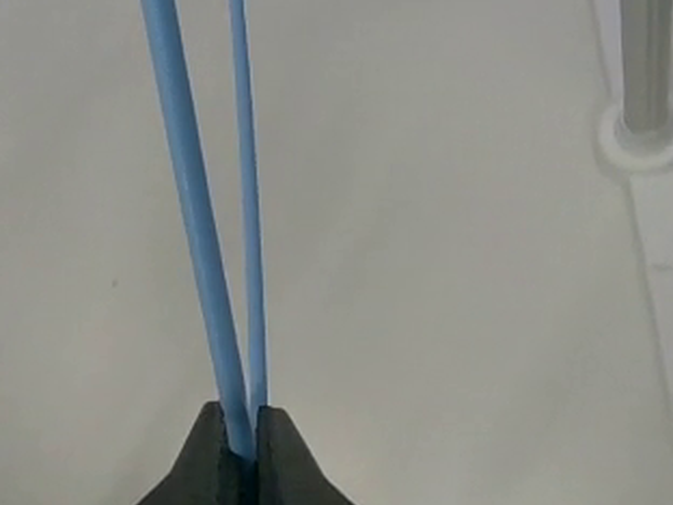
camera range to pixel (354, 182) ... 62 centimetres.
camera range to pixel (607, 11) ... 59 centimetres.
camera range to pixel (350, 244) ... 61 centimetres.
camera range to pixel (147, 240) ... 66 centimetres.
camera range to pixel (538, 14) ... 62 centimetres.
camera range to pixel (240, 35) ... 68 centimetres.
